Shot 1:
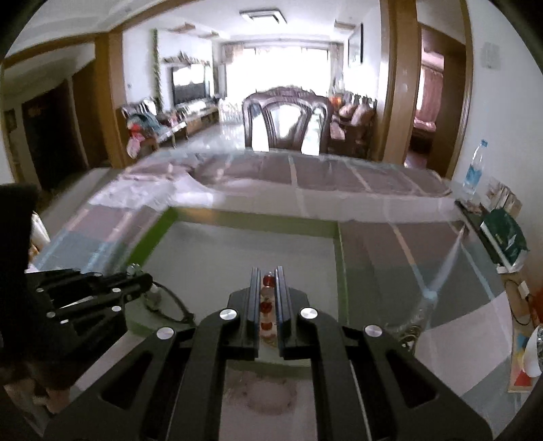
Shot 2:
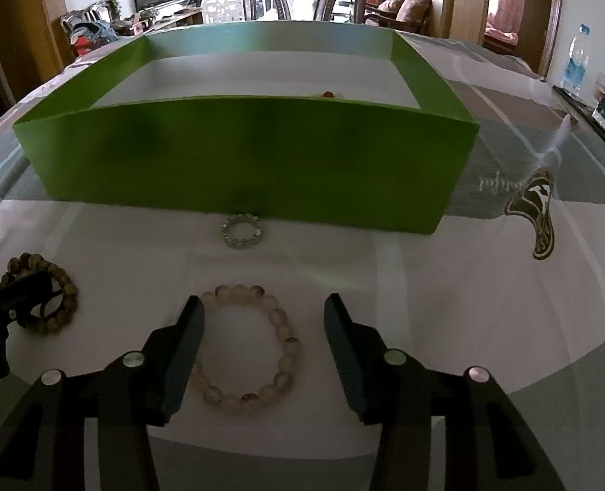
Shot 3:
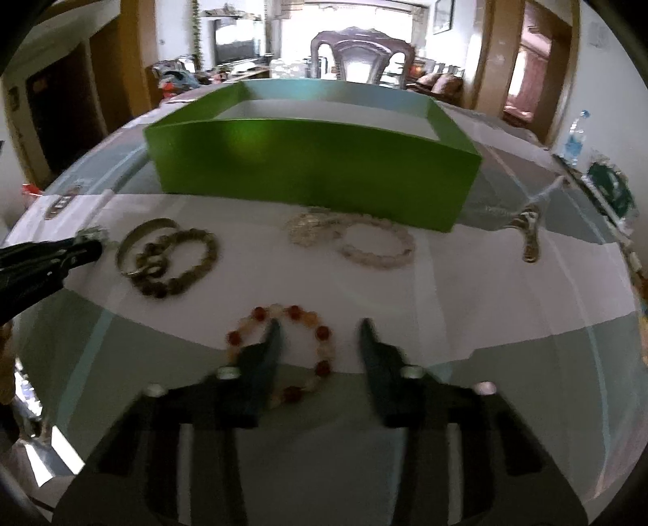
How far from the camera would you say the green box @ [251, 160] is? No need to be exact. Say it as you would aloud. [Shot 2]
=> Thirteen centimetres.
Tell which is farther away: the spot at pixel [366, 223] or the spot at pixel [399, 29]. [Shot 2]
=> The spot at pixel [399, 29].
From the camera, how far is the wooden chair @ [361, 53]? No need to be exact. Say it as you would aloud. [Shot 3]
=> Seventy-four centimetres.
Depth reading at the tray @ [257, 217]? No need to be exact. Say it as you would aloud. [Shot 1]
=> Thirty-one centimetres.
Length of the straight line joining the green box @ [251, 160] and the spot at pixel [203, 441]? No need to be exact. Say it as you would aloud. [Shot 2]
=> Twelve centimetres.
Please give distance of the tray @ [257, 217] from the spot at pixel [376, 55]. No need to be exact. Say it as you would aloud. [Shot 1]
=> Three hundred five centimetres.
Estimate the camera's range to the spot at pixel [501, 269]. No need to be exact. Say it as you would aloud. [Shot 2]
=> Fifteen centimetres.
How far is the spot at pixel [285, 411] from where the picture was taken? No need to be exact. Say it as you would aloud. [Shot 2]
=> Ten centimetres.
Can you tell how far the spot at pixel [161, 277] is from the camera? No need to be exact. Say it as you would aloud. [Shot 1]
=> Twenty-seven centimetres.
